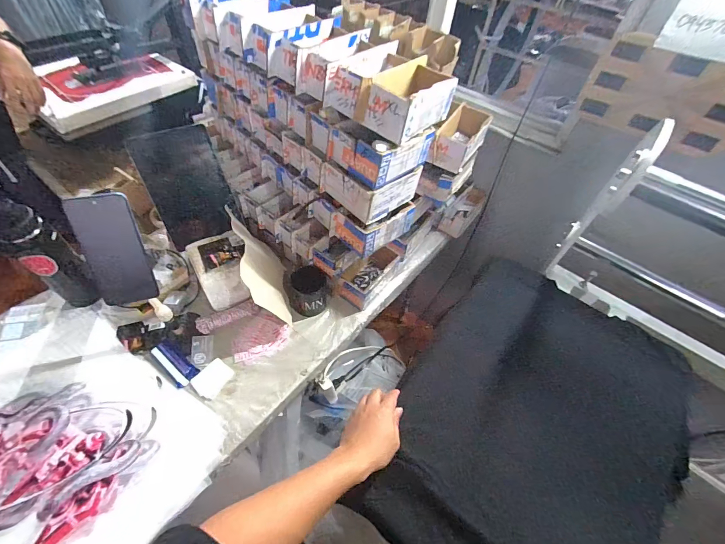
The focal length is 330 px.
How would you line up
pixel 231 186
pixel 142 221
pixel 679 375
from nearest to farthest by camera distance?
pixel 679 375 < pixel 231 186 < pixel 142 221

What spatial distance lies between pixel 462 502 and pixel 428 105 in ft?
2.12

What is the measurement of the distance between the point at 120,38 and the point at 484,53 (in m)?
1.30

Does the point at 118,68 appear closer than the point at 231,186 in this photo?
No

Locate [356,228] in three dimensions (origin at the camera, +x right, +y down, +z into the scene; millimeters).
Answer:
(-13, -90, 689)

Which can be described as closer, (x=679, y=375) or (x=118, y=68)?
(x=679, y=375)

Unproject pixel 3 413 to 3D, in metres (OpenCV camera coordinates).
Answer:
(-0.694, 0.273, 0.644)

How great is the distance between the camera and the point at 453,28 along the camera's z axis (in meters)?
1.01

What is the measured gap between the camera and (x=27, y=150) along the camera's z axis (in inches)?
49.55

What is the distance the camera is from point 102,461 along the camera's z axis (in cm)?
60.8

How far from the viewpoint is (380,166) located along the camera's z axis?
1.960 feet

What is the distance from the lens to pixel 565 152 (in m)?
0.89

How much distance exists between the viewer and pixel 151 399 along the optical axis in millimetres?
686

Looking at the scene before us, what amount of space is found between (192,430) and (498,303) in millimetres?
701

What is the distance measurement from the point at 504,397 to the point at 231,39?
0.92 m

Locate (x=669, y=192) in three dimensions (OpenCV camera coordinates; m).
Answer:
(0.470, -0.121, 0.512)

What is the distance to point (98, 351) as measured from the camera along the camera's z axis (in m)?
0.74

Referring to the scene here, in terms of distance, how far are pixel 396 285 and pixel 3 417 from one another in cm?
87.1

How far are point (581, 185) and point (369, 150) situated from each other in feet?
2.12

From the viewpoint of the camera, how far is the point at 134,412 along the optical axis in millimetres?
669

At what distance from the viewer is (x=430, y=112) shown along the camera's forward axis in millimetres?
607

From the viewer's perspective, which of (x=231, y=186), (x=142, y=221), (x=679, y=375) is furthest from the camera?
(x=142, y=221)

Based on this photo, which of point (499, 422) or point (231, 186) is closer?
point (499, 422)
